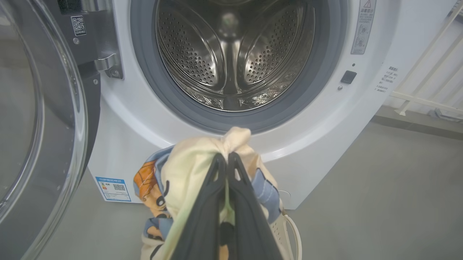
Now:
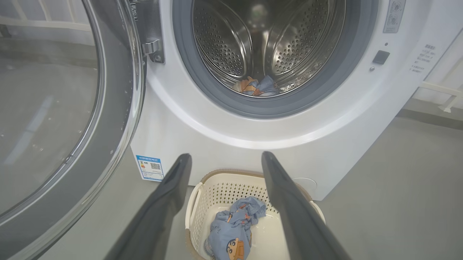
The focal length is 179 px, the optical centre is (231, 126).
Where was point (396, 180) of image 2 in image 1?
[359, 183]
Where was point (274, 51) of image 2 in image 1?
[246, 61]
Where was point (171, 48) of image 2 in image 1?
[130, 62]
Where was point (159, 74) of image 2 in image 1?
[117, 91]
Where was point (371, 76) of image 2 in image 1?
[339, 95]
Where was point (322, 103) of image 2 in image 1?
[293, 120]
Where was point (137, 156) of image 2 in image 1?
[97, 178]
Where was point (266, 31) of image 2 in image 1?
[237, 41]
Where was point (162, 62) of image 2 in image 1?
[120, 77]
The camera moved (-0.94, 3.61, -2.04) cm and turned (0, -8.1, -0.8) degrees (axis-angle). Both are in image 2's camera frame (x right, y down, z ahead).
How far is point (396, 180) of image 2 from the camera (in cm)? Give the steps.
In image 1: (359, 183)
Lens distortion: too large to triangulate
Depth ~ 69.9 cm
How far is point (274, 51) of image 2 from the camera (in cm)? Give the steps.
In image 1: (246, 61)
Lens distortion: small
Without the rotation = (246, 61) rotated by (0, 8.1, 0.8) degrees = (273, 60)
Shift in y = 60 - 51 = 9 px, too small to triangulate
Depth ~ 59.5 cm
